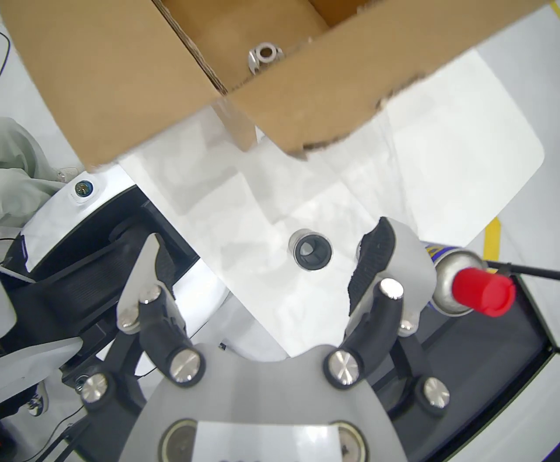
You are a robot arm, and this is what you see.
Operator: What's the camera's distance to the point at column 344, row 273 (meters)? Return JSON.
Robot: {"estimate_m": 0.341}
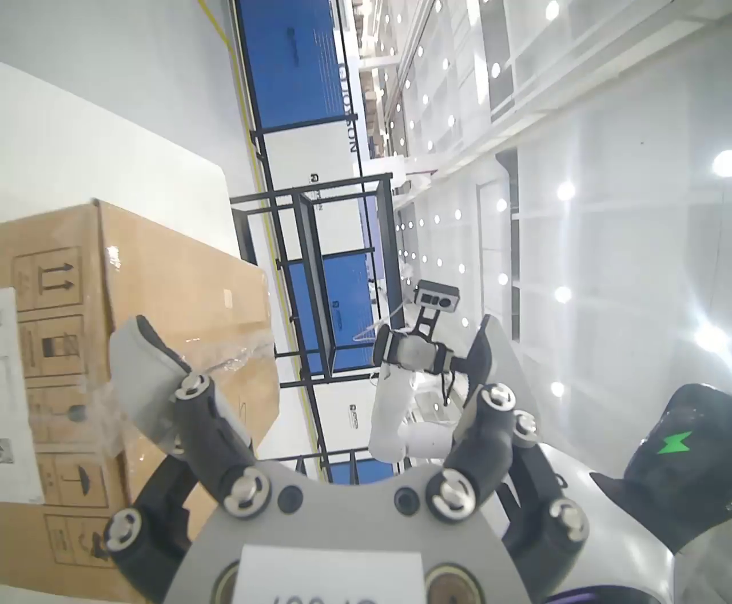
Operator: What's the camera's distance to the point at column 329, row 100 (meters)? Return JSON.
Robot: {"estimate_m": 2.757}
